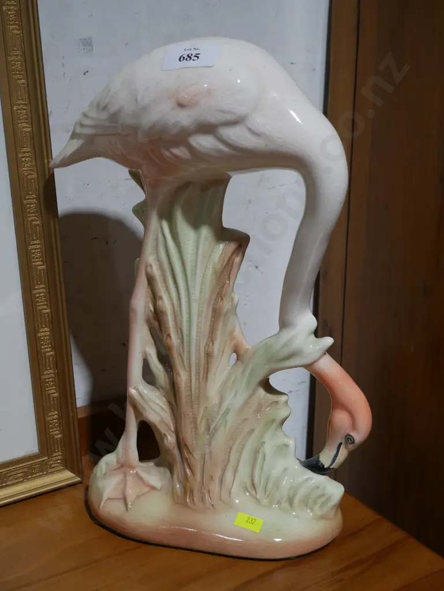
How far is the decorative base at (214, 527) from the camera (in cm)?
76.7
